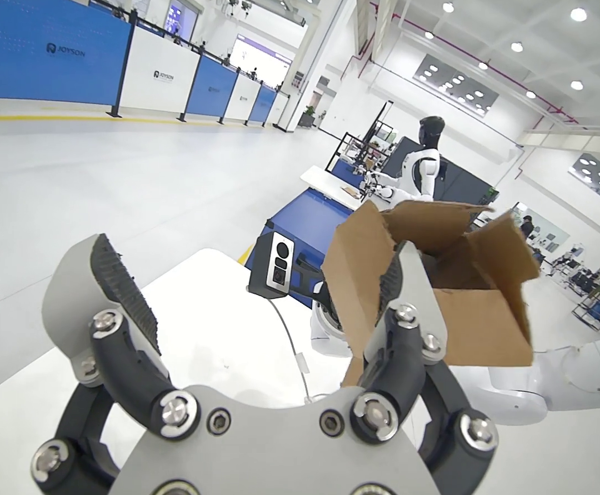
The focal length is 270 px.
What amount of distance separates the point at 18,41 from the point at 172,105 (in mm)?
2201

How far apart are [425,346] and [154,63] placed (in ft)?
14.593

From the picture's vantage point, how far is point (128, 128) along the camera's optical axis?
292.4cm

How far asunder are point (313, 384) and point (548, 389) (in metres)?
0.388

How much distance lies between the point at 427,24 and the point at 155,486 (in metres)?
8.299

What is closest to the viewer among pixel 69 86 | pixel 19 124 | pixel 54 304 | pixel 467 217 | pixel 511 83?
pixel 54 304

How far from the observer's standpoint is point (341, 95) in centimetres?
682.7

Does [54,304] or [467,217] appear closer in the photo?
[54,304]

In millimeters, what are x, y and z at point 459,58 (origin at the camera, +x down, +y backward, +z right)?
(-4423, -6138, 3748)

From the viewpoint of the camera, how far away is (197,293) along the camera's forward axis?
1.950 feet

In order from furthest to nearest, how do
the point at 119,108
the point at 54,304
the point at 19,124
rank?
the point at 119,108, the point at 19,124, the point at 54,304

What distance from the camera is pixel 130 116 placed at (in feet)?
10.698

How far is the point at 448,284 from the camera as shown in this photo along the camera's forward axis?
0.549 feet

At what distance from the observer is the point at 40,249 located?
1185 mm

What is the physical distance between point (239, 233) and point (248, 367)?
1841 mm

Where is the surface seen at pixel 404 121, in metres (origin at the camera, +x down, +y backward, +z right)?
(-3.192, -6.785, 2.652)

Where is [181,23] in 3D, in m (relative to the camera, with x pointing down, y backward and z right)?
(-4.867, -5.168, -2.536)

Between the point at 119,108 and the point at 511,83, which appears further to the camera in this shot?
the point at 511,83

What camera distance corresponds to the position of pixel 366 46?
6336 mm

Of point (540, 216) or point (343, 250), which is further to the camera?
point (540, 216)

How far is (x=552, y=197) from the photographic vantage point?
6289mm

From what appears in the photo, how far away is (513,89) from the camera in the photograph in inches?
242.01

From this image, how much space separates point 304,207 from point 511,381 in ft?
2.623
